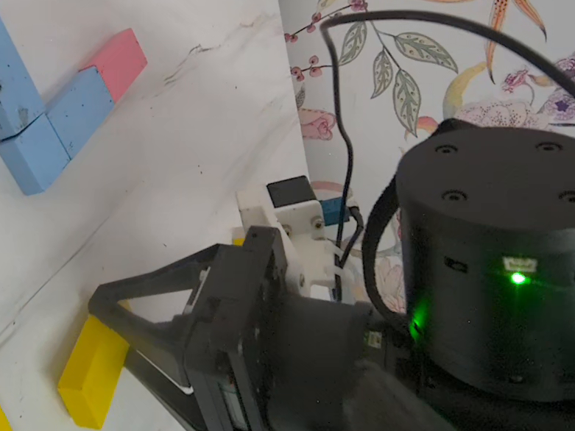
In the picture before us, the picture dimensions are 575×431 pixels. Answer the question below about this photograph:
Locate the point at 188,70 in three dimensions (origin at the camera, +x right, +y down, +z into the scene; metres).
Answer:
(-0.087, -0.122, 0.435)

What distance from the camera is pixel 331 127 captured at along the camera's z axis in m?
0.81

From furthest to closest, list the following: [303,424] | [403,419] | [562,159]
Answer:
[303,424], [562,159], [403,419]

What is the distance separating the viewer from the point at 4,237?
0.22 m

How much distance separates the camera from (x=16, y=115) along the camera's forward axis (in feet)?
0.71

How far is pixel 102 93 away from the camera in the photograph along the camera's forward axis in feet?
0.94

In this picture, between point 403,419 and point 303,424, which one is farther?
point 303,424

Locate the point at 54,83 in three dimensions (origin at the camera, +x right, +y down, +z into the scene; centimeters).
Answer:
(-13.6, -7.2, 26.5)

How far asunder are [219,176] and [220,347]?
27.7 cm

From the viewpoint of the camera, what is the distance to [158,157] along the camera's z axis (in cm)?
36.6

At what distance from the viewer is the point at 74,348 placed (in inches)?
10.23

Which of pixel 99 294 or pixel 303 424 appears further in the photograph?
pixel 99 294

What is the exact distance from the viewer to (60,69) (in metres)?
0.27

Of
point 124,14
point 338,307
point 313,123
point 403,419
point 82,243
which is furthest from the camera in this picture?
point 313,123

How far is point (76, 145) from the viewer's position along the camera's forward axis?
0.846ft

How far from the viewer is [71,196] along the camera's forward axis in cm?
27.0

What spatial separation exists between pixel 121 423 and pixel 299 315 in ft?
0.44

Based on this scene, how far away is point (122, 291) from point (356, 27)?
2.138 feet

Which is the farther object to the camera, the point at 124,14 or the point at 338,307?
the point at 124,14

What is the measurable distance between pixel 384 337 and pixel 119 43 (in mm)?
225

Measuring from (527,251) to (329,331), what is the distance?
9.3 centimetres

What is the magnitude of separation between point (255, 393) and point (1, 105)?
16.3 centimetres

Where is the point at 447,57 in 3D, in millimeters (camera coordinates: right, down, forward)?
(205, -209, 761)
